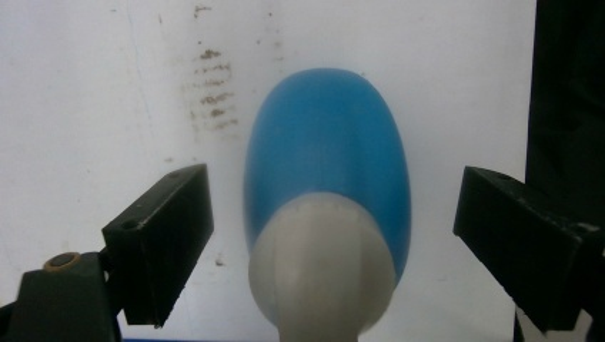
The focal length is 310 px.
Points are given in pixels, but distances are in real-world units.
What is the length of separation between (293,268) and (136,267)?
0.034m

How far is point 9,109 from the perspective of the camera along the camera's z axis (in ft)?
0.893

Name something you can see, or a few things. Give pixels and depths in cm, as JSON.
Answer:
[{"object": "white cap", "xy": [321, 268], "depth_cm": 6.0}]

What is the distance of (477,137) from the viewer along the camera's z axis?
0.236 metres

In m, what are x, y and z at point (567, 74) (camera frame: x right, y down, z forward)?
(0.289, -0.106, 0.336)

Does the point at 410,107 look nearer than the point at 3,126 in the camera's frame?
Yes

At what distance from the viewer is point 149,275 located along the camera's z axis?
0.221 ft

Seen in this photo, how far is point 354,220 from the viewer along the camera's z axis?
0.067m

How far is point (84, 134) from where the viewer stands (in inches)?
10.61

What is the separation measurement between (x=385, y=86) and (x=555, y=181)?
0.256 metres

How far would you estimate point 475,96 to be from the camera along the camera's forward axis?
0.754ft

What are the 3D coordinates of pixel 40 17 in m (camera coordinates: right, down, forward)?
(-0.214, -0.125, 0.251)

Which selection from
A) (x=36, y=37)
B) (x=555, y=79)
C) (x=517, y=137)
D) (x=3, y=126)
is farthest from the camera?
(x=555, y=79)

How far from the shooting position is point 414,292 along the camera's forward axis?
0.270 m

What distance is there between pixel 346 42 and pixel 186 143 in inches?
6.02

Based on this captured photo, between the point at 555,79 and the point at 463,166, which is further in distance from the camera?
the point at 555,79

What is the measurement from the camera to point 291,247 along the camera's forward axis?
0.208 feet

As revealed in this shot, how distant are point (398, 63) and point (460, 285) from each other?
0.633ft
